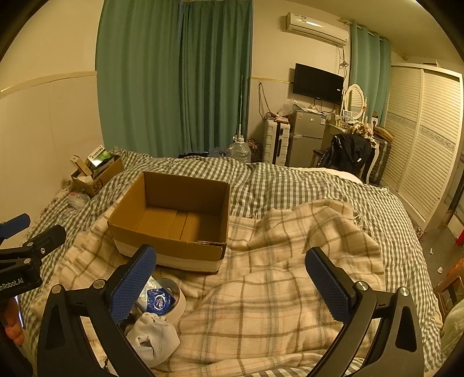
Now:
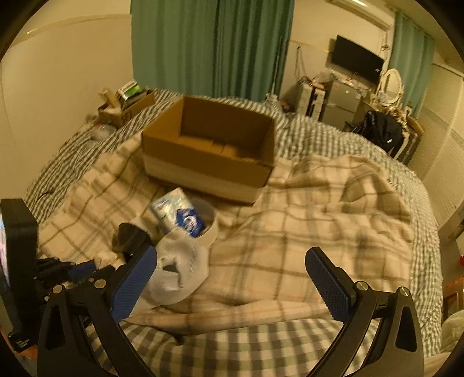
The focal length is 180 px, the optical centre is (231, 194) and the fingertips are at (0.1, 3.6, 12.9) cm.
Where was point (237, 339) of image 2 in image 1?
out of view
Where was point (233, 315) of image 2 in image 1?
[201, 373]
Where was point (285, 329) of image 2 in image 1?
out of view
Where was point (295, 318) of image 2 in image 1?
[255, 371]
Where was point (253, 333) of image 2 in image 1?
out of view
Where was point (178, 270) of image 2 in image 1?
[151, 345]
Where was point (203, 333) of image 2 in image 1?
out of view
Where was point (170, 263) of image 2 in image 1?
[145, 340]
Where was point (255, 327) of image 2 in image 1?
out of view
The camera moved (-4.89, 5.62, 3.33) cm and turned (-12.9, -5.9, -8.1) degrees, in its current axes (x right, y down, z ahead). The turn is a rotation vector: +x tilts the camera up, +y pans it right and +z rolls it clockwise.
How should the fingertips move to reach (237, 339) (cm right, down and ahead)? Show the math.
In image 1: out of view, so can't triangulate
Estimated depth ≈ 11.8 cm
Right of the camera ≈ 0.5 cm
Down from the camera ≈ 12.6 cm
Offset = (right, down, depth) − fingertips = (0.5, 12.6, 11.8) − (0.1, 3.6, 12.9) = (0.4, 9.0, -1.1) cm
Between the fingers? no
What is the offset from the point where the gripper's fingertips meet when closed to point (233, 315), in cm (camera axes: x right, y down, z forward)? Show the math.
In image 1: (201, 373)
Lens distortion: too large to triangulate
Estimated depth ≈ 14.2 cm
Right of the camera ≈ 0.2 cm
Down from the camera ≈ 11.4 cm
Offset = (right, down, depth) − fingertips = (0.2, 11.4, 14.2) − (0.1, 3.6, 12.9) = (0.1, 7.8, 1.3) cm
Between the fingers? no
